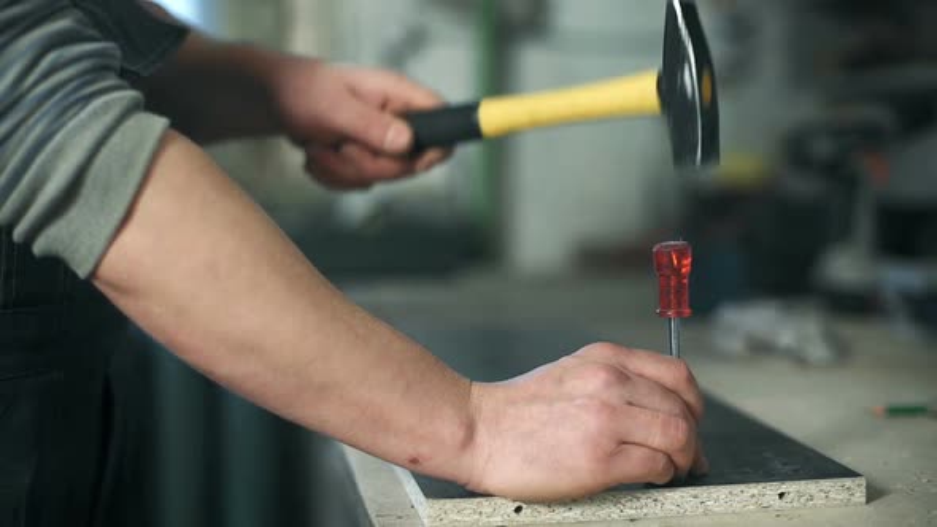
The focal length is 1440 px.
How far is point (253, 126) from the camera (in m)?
0.936
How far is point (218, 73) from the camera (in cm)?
90.7
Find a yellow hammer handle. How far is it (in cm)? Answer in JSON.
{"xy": [570, 105], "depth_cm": 86.5}
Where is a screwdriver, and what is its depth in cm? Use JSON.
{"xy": [674, 286], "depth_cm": 69.6}
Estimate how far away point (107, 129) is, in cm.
57.4
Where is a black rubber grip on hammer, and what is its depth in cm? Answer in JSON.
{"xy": [443, 126], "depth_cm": 92.5}
